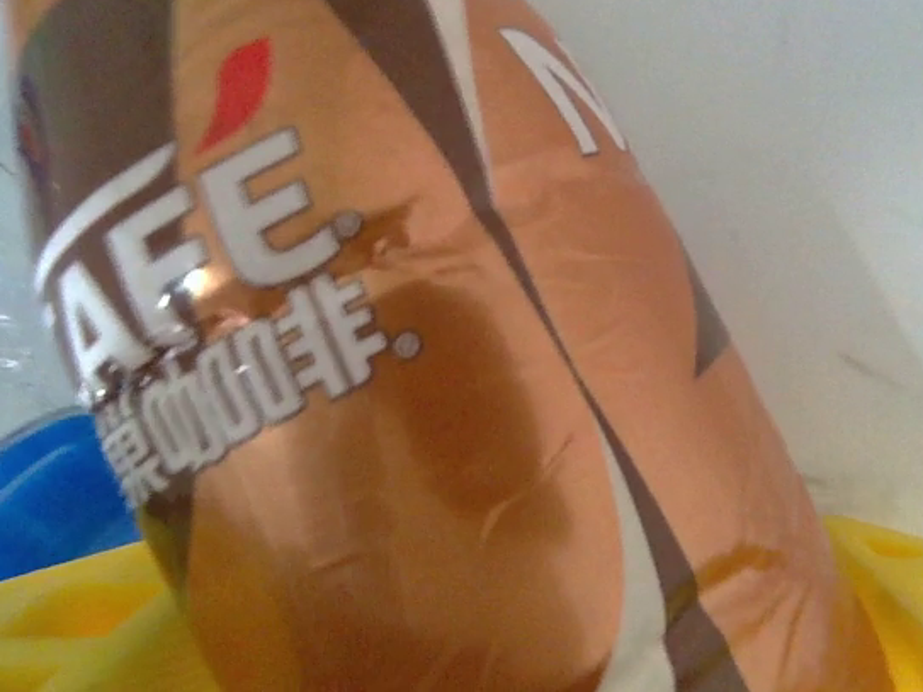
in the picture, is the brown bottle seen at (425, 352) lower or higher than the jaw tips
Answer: higher
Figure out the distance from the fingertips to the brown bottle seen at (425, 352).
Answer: 5.2 cm
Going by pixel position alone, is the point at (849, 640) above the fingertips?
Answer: no
